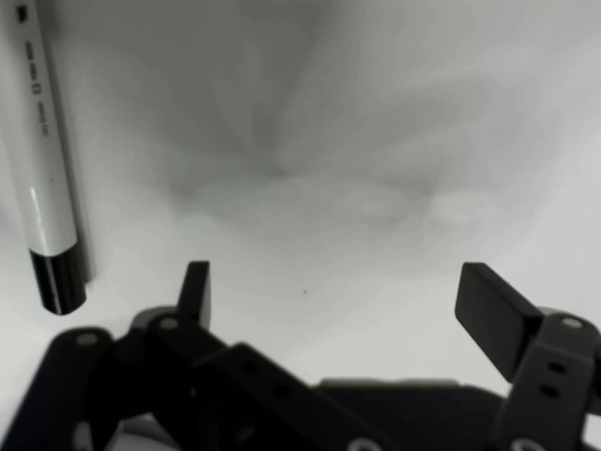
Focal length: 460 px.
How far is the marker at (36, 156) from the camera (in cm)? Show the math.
Real size ~ 2.1 cm
Endpoints: (10, 161), (62, 152)
Size in the image = sqrt((62 - 10)**2 + (161 - 152)**2) = 53 px
Distance from the camera = focal length * real size / size in the image = 460 * 2.1 / 53 = 18.2 cm
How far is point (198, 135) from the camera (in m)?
0.182
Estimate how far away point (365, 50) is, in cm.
16.3
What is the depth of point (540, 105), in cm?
17.3
